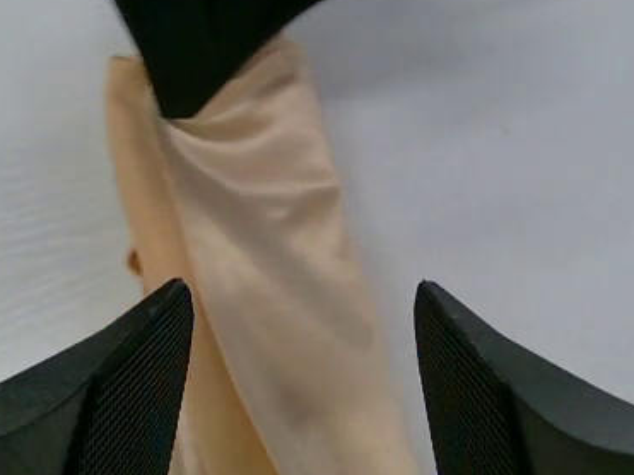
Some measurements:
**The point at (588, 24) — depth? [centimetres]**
34.1

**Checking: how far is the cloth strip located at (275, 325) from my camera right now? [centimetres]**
25.0

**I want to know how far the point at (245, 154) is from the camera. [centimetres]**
24.7

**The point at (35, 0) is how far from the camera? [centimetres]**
27.1

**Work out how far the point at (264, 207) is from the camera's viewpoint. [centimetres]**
25.4

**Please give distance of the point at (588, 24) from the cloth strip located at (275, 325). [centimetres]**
22.9

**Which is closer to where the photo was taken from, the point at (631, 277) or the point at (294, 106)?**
point at (294, 106)

